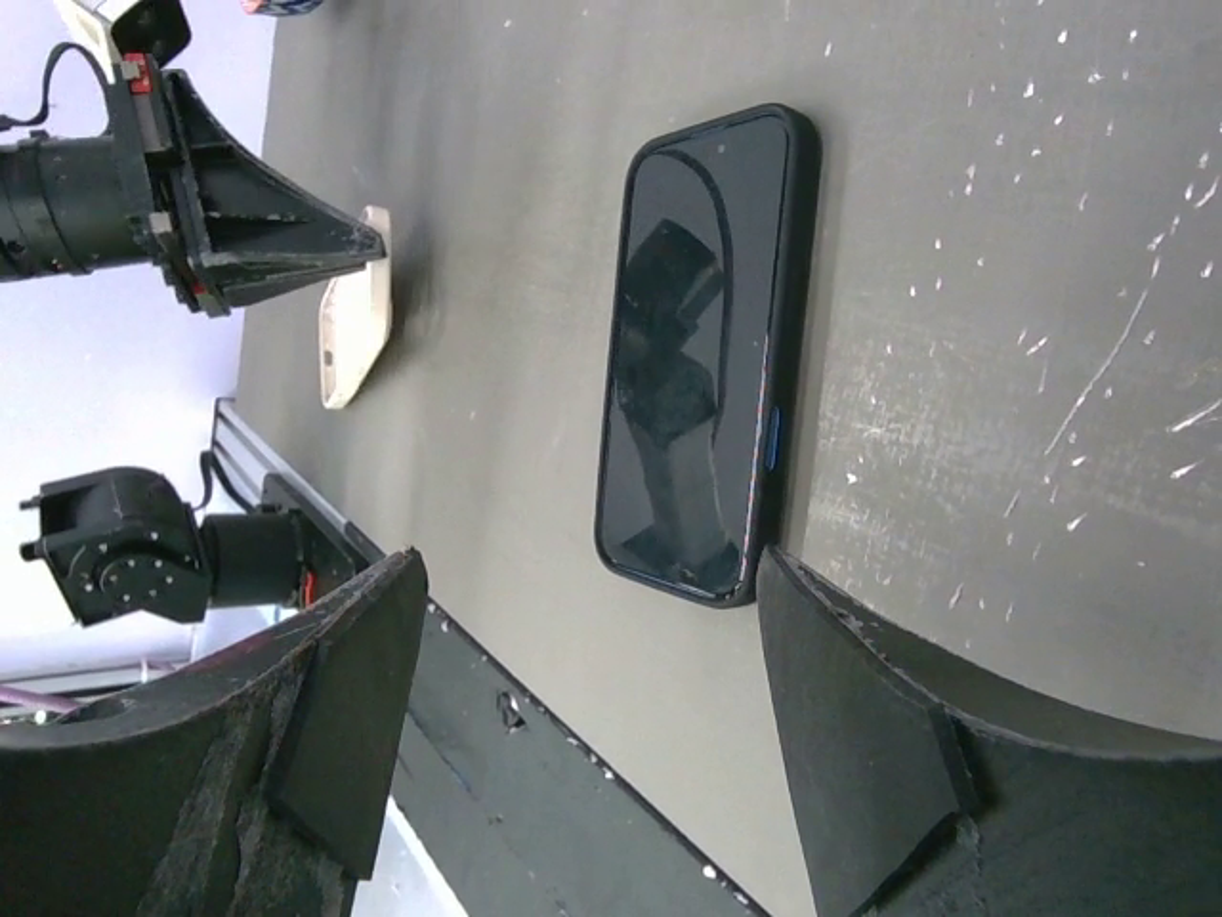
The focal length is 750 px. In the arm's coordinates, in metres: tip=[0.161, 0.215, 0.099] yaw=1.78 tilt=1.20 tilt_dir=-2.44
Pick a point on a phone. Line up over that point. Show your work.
Phone: at (722, 191)
Going straight down, the gripper lands at: (847, 559)
Gap right in the image ≈ -0.030 m
Gap up in the image ≈ 0.112 m
Image right, in the arm's axes = (cos(yaw), sin(yaw)) = (cos(1.78), sin(1.78)) = (-0.208, 0.978)
Image up, in the arm's axes = (-sin(yaw), cos(yaw)) = (-0.978, -0.208)
Move = gap right * image right + gap up * image up = -0.030 * (-0.208, 0.978) + 0.112 * (-0.978, -0.208) = (-0.103, -0.053) m
New position = tip + move = (0.161, 0.215) + (-0.103, -0.053) = (0.058, 0.162) m
Distance to move = sqrt((-0.103)^2 + (-0.053)^2) = 0.116 m
Lined up before moving (within 0.02 m)? 0.116 >= 0.02, so no
